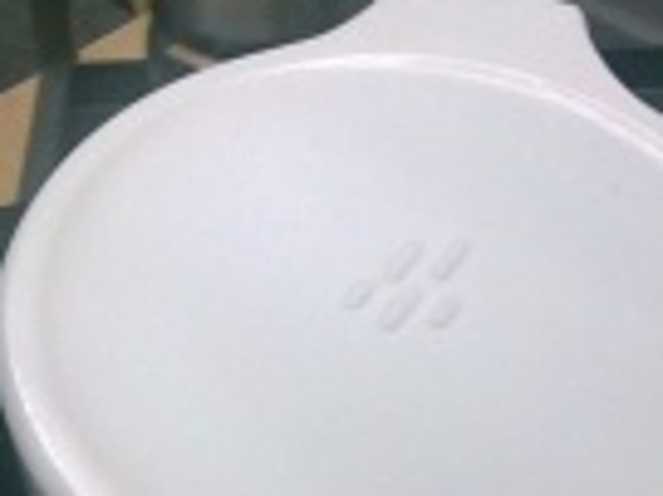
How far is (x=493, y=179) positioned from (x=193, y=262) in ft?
0.080

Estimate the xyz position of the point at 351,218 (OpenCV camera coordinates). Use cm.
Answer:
(0.1, -0.2, 8.0)

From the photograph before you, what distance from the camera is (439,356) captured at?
0.238 ft

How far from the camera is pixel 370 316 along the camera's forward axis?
0.244 feet

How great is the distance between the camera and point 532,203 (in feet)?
0.270

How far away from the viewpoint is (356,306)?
7.5 centimetres

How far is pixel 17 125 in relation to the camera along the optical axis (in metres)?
0.590

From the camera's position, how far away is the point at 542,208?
3.23 inches

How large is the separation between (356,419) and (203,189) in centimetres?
2.3

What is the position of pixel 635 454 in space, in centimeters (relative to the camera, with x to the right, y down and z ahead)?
(1.9, 1.3, 6.8)

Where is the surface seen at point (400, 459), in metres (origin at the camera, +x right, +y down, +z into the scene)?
(0.004, 0.013, 0.067)

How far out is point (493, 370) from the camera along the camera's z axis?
72mm

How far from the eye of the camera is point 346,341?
2.87 inches

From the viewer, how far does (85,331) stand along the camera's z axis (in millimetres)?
72
